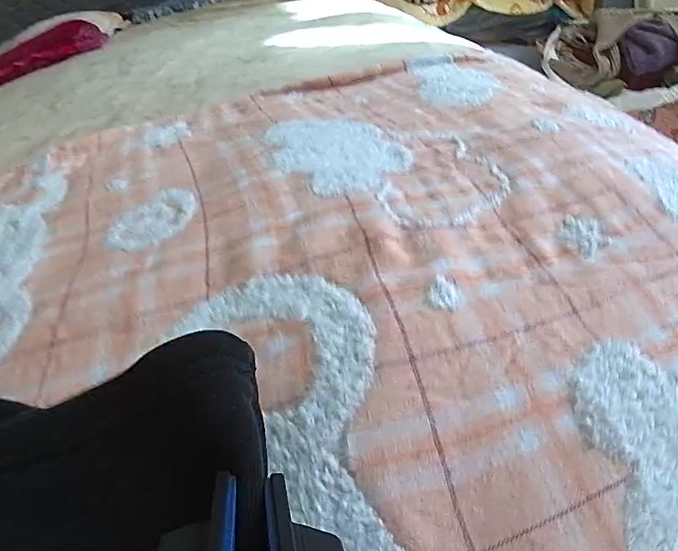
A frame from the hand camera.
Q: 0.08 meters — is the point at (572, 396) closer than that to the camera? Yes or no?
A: No.
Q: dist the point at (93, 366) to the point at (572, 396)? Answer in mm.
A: About 193 millimeters.
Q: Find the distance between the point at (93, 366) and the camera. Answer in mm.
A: About 201 millimeters.
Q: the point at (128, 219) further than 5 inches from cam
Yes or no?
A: Yes.
